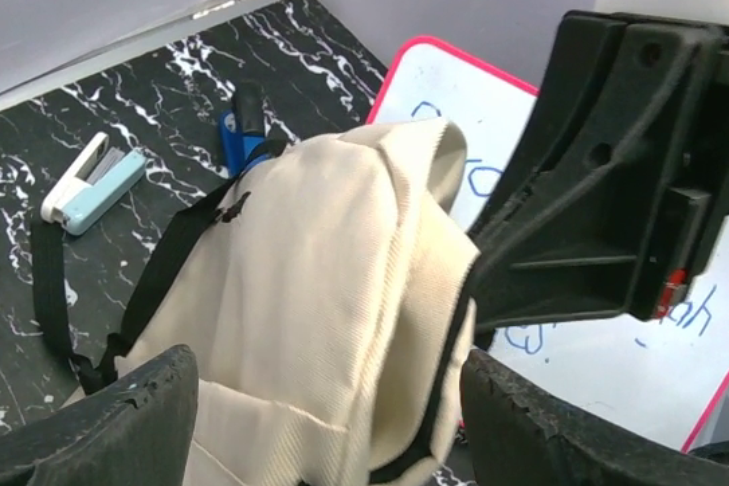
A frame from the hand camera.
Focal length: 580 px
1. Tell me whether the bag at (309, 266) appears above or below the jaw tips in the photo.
above
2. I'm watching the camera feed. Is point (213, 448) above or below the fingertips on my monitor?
below
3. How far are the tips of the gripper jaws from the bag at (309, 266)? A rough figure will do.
3 cm
